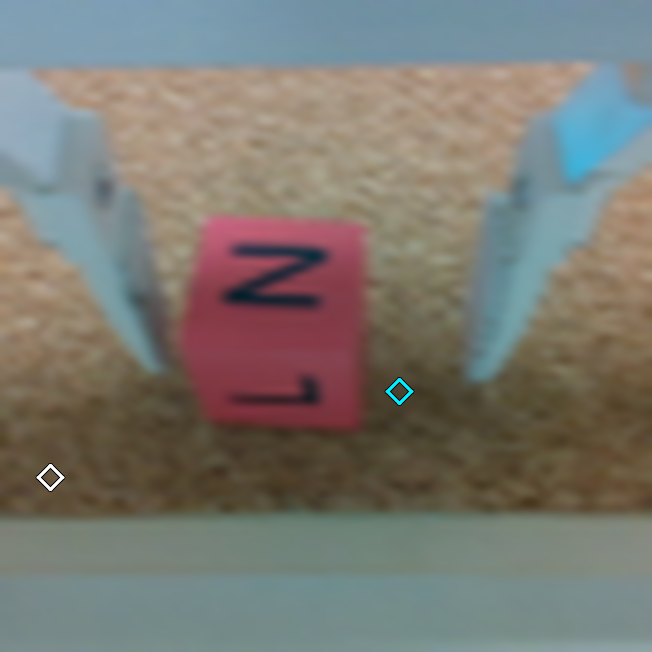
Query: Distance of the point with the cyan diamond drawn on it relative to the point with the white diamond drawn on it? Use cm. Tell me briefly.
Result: Looks like 7.9 centimetres.
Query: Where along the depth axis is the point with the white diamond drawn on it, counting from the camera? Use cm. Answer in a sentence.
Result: It's 17.8 centimetres away.
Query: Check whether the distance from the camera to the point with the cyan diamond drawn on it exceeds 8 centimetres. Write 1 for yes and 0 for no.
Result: 1
